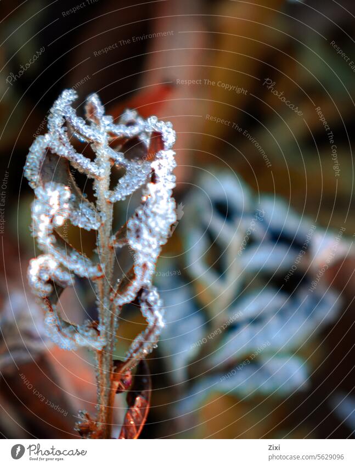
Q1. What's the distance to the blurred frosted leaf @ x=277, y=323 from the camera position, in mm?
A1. 134 millimeters.

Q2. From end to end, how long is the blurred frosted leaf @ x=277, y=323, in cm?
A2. 2.7 centimeters.

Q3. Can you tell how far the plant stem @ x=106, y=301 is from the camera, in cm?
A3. 12.6 centimeters.

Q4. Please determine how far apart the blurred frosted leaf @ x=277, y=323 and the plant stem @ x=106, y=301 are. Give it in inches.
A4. 1.3 inches.

